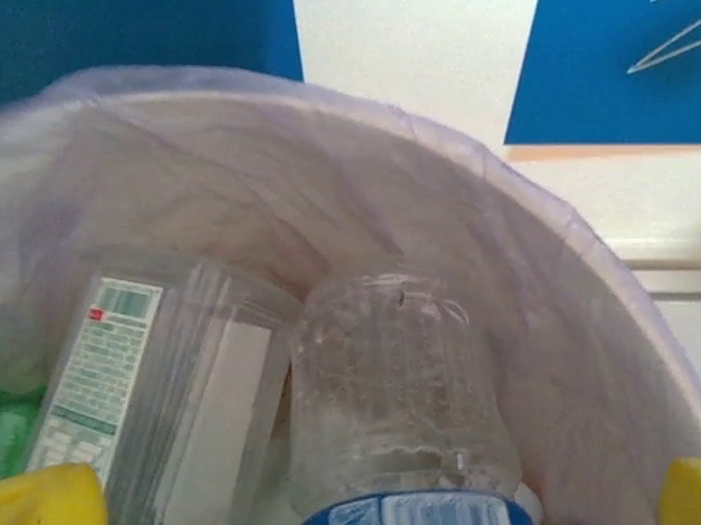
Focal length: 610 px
<question>how far ahead of the gripper tips is the bottle near [168, 380] along its axis
A) 2.8 inches
B) 11.3 inches
C) 5.7 inches
D) 22.5 inches</question>
<answer>A</answer>
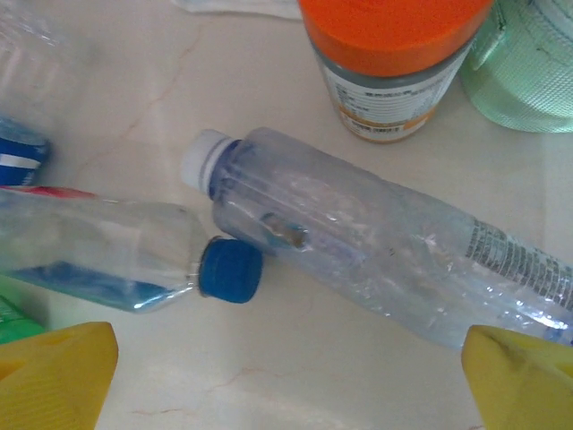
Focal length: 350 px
<question>how far ahead of the gripper tips is the green bottle near [16, 326] along its axis
A) 5.9 inches
B) 3.4 inches</question>
<answer>B</answer>
